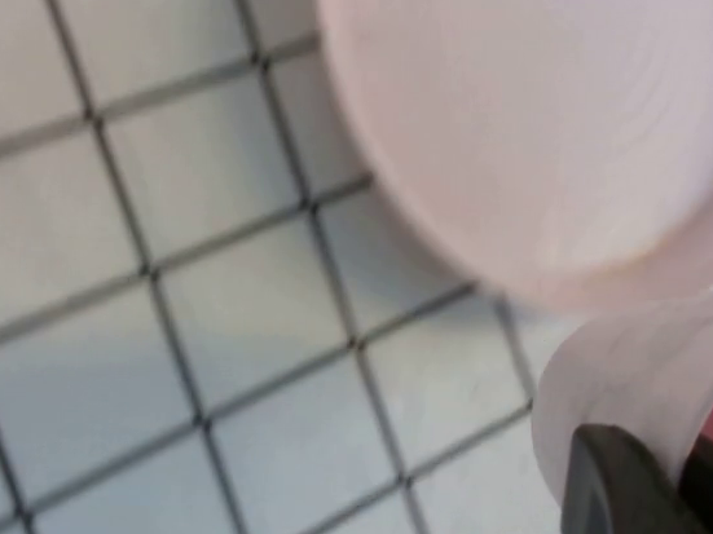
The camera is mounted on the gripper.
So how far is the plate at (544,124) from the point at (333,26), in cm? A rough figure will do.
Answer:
8
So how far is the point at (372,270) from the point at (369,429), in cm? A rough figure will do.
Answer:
5
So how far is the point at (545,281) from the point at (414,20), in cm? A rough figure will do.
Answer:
10
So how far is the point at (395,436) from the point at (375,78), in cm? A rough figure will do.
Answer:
12
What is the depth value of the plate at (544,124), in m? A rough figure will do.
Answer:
0.28
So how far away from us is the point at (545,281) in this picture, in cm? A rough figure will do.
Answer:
27
